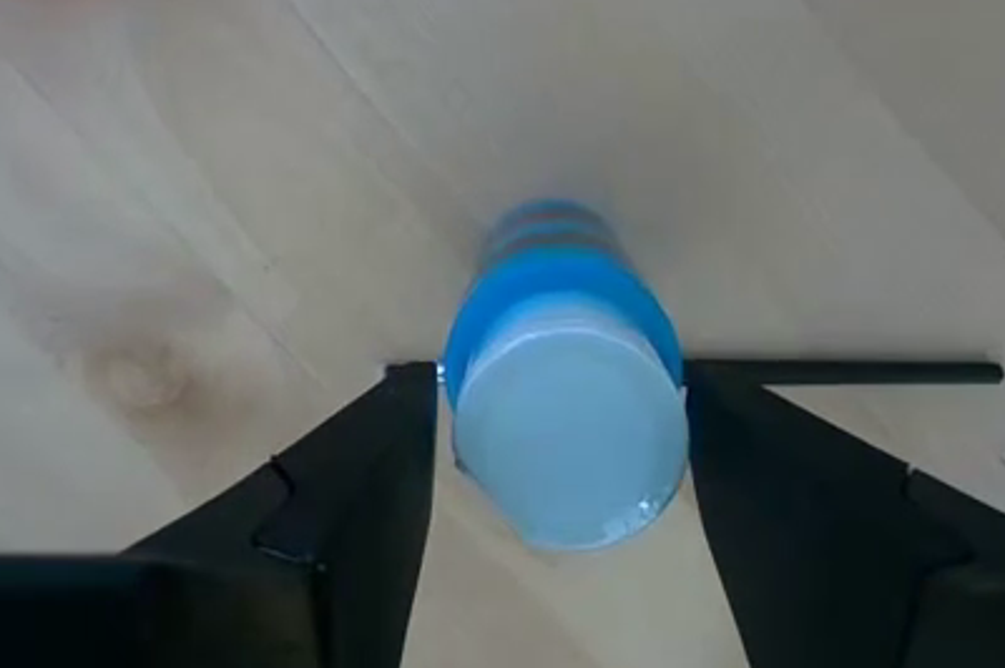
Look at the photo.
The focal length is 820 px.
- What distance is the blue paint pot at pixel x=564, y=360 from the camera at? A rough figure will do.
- About 9cm
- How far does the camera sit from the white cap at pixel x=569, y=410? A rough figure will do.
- About 9cm
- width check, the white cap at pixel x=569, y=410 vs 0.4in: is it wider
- Yes
